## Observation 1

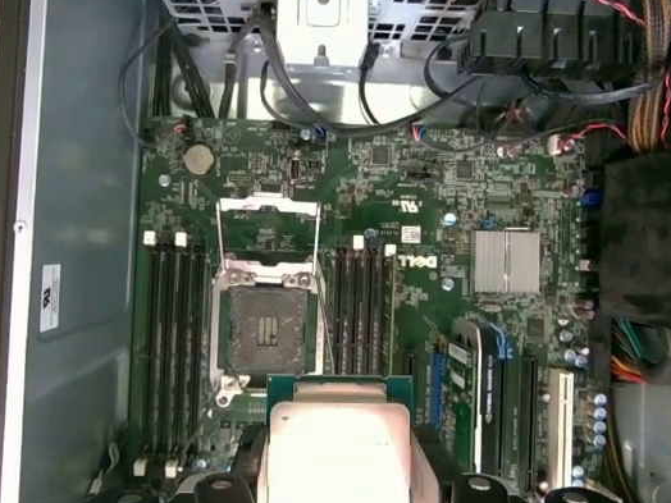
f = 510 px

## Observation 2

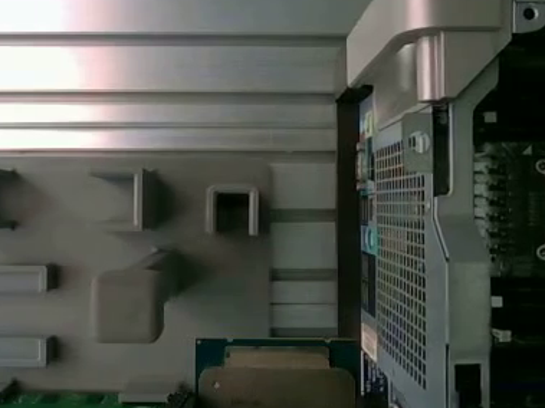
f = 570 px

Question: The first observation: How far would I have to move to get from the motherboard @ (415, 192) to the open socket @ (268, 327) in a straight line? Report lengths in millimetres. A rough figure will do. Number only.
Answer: 135

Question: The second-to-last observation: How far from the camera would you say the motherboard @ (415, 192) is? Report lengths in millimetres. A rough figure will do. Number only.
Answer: 349

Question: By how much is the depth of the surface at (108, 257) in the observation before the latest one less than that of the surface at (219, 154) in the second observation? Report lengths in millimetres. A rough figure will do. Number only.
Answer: 92

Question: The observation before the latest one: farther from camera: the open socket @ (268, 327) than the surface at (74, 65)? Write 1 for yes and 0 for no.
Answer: 1

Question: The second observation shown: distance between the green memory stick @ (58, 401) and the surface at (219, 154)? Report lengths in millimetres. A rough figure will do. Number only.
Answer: 190

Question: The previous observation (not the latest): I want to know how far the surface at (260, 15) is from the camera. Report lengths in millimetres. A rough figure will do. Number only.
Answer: 281

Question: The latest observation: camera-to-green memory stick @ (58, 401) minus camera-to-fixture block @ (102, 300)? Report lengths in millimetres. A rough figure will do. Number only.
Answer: 120

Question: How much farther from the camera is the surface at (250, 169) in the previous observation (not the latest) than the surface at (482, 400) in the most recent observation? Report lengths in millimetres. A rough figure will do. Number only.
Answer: 121

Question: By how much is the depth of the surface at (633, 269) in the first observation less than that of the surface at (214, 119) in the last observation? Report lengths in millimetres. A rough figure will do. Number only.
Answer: 85

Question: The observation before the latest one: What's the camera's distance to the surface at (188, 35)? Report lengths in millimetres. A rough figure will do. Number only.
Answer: 349

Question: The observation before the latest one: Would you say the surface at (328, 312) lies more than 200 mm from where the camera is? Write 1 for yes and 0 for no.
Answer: 1

